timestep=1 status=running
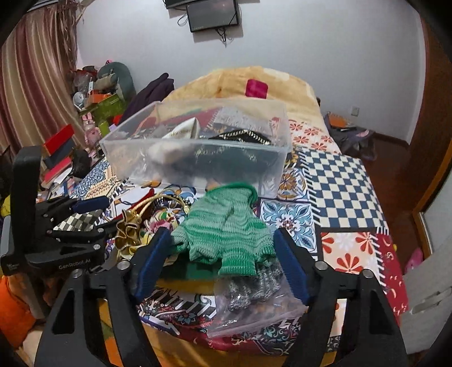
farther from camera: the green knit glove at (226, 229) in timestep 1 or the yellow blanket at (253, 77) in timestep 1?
The yellow blanket.
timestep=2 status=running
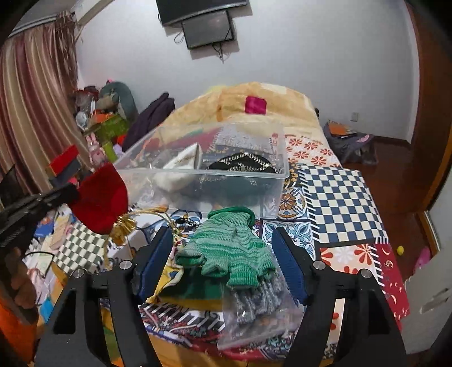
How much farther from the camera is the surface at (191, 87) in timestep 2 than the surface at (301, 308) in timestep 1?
130.2 cm.
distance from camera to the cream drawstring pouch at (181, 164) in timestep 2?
26.8 cm.
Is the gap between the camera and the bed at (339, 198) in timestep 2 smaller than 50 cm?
Yep.
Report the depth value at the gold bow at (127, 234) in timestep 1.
13.9 cm.
